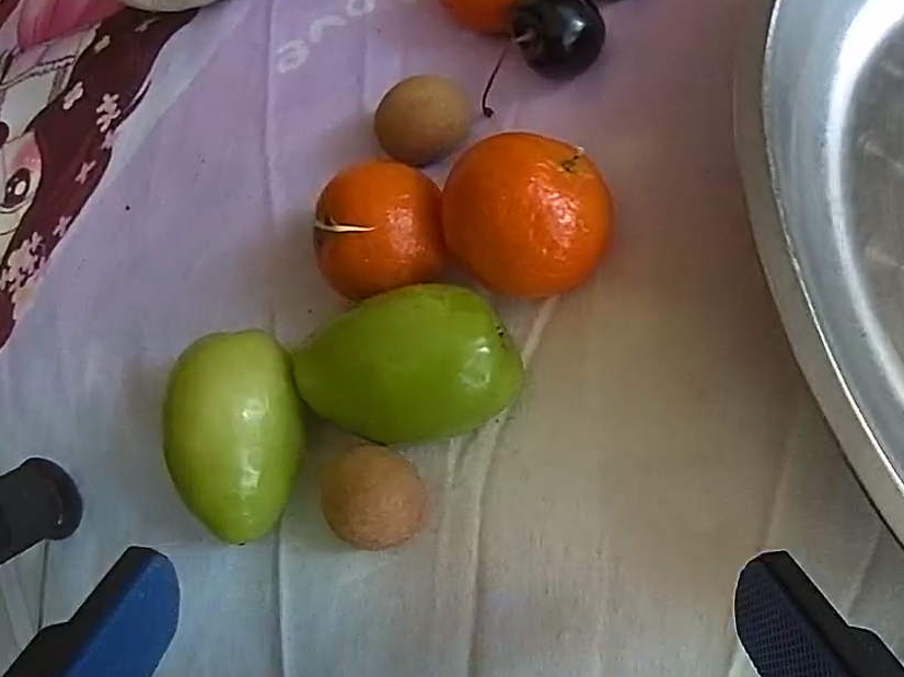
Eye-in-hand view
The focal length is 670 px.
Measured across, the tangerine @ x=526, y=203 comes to 3.9 cm.
